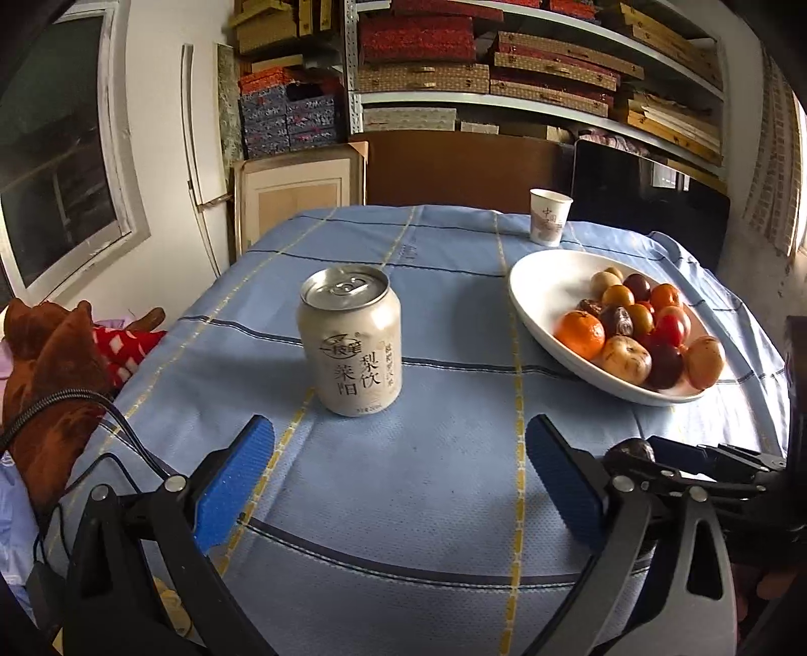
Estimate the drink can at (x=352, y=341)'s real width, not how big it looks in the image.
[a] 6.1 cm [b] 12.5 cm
[a]
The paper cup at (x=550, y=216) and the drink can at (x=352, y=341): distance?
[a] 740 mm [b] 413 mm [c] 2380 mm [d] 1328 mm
[b]
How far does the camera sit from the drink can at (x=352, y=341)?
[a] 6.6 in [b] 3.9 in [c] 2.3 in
[a]
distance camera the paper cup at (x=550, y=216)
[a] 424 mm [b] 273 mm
[a]
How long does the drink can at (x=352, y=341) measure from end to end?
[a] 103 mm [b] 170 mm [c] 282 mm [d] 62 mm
[a]
